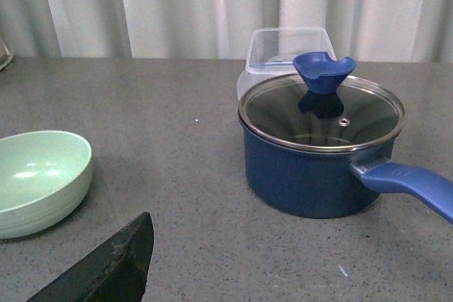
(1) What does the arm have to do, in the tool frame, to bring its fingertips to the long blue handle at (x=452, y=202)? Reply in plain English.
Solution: Measured from the fingertips in the gripper frame, the long blue handle at (x=452, y=202) lies 4.3 inches right, 3.7 inches down and 4.7 inches forward.
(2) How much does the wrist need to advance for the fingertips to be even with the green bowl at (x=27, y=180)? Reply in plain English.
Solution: The forward distance from the fingertips along the approach axis to the green bowl is 10.0 inches.
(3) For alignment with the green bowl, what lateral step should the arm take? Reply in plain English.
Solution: The left/right displacement of the green bowl relative to the tool tip is 10.7 inches left.
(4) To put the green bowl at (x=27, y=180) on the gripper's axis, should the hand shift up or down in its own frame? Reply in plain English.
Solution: For pointing at the green bowl at (x=27, y=180), the required vertical shift in the gripper's frame is down.
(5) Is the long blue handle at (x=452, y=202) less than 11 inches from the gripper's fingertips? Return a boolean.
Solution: true
